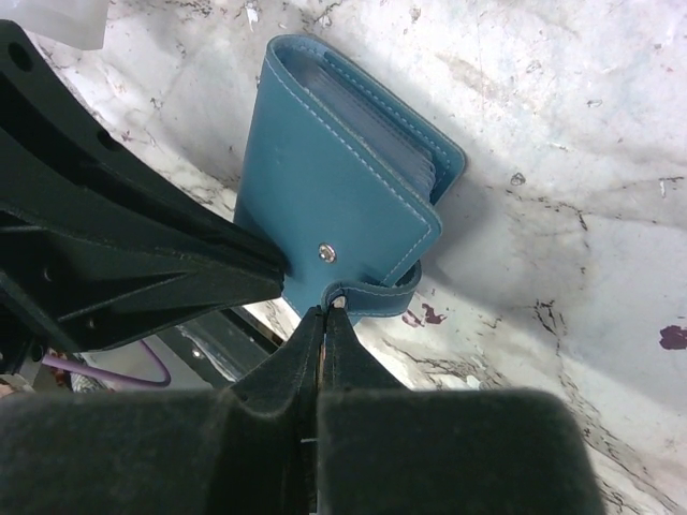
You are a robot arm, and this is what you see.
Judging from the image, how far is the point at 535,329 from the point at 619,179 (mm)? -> 58 mm
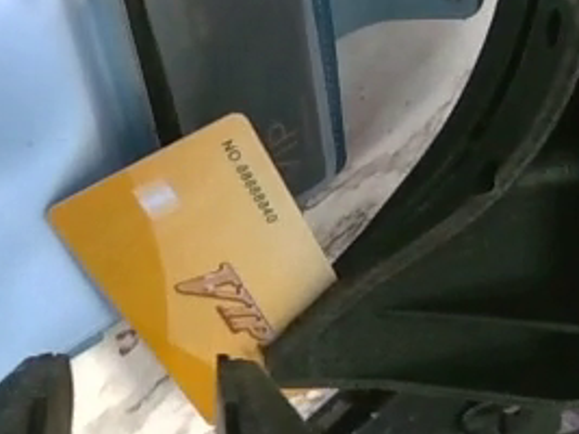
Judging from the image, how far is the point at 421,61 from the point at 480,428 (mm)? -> 197 mm
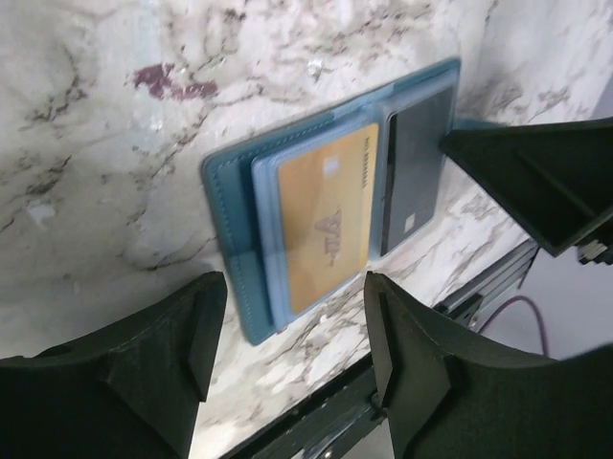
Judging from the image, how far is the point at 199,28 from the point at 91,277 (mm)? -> 82 mm
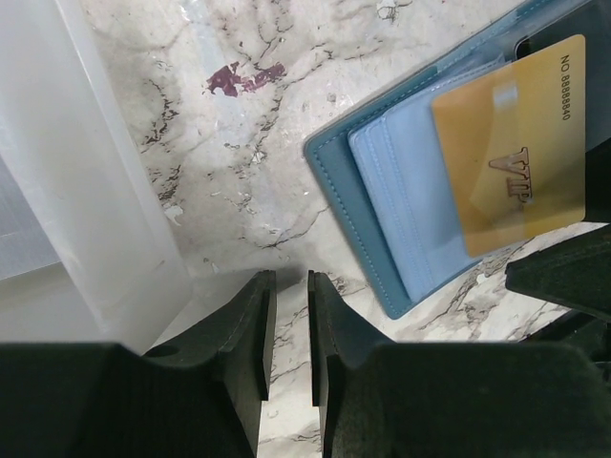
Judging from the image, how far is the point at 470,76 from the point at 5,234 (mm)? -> 163 mm
